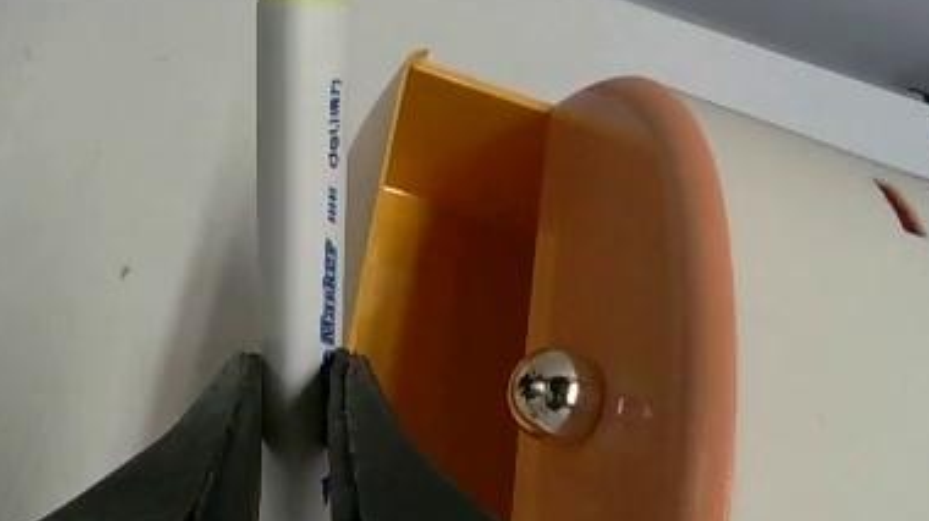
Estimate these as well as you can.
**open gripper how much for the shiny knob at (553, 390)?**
The true width of the shiny knob at (553, 390) is 21 mm.

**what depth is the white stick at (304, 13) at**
The distance between the camera and the white stick at (304, 13) comes out to 129 mm.

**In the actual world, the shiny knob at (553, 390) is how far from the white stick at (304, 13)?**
The real-world distance between the shiny knob at (553, 390) and the white stick at (304, 13) is approximately 122 mm.

